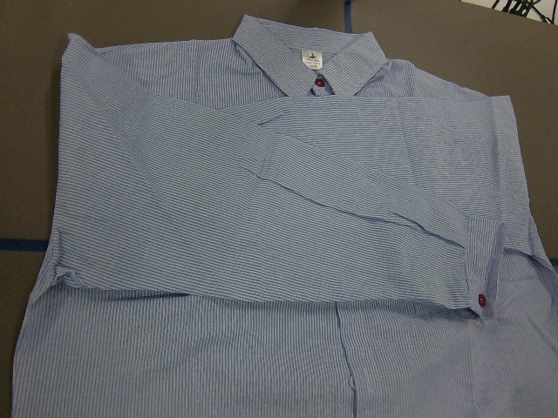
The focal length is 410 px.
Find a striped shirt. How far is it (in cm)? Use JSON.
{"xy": [288, 239], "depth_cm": 39.5}
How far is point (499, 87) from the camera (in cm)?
57.1
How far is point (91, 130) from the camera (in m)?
0.38
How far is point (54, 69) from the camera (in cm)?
39.4
